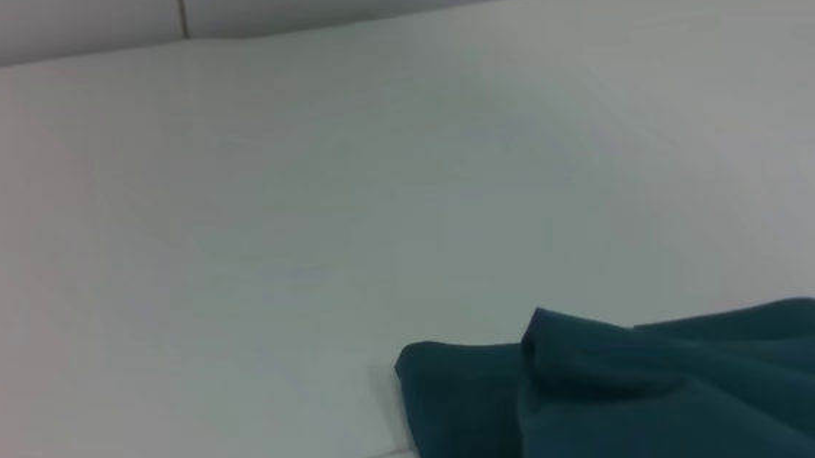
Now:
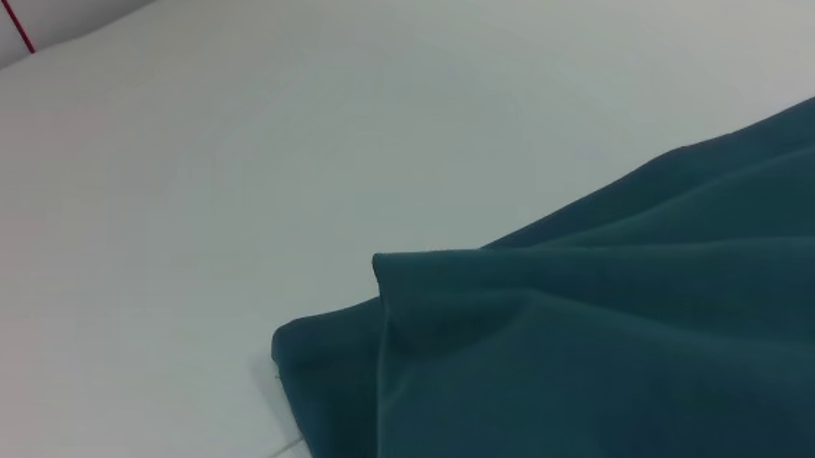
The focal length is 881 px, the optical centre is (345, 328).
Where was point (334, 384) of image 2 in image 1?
[452, 408]
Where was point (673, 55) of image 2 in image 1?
[808, 216]
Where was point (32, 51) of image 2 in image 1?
[187, 36]
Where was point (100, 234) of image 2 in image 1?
[236, 215]
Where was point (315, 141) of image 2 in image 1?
[454, 193]
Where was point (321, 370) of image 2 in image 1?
[441, 392]
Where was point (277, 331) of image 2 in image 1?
[407, 347]
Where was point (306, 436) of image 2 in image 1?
[419, 446]
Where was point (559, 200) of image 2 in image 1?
[686, 310]
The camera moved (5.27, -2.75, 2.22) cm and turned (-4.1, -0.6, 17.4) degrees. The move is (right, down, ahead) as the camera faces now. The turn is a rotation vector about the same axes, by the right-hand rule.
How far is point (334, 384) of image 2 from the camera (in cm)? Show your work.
Same point in image 1: (452, 408)
Lens distortion: small
Without the rotation = (452, 408) rotated by (4.1, 0.6, -17.4) degrees = (470, 309)
Parallax in x = 470 − 334 = 136 px
Pixels from centre = 470 − 345 = 125 px
Depth = (focal length × move right − pixels from centre × move ahead) / parallax = (881 × 5.27 − 125 × 2.22) / 136 = (4642.87 − 277.5) / 136 = 4365.37 / 136 = 32.1 cm
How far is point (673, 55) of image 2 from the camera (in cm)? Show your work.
Same point in image 1: (808, 216)
Lens distortion: small
Without the rotation = (808, 216) rotated by (4.1, 0.6, -17.4) degrees = (762, 13)
Parallax in x = 762 − 673 = 89 px
Pixels from centre = 762 − 345 = 417 px
Depth = (focal length × move right − pixels from centre × move ahead) / parallax = (881 × 5.27 − 417 × 2.22) / 89 = (4642.87 − 925.74) / 89 = 3717.13 / 89 = 41.8 cm
